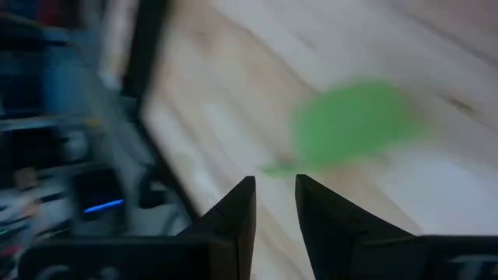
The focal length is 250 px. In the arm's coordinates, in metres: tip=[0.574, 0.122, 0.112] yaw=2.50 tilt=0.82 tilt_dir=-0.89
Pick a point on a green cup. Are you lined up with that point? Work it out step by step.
Green cup: pixel (354, 125)
Where the gripper would land if lowered vertically: (373, 151)
Error right in the image ≈ -0.015 m
Error up in the image ≈ 0.019 m
Image right, in the arm's axes = (cos(yaw), sin(yaw)) = (cos(2.50), sin(2.50)) = (-0.801, 0.598)
Image up, in the arm's axes = (-sin(yaw), cos(yaw)) = (-0.598, -0.801)
Move = error right × image right + error up × image up = -0.015 × (-0.801, 0.598) + 0.019 × (-0.598, -0.801) = (0.001, -0.024) m
Goal = tip + move = (0.574, 0.122) + (0.001, -0.024) = (0.575, 0.098) m
Distance to move = √(0.001² + (-0.024)²) = 0.024 m
Lined up (within 0.02 m)? 0.024 ≥ 0.02, so no
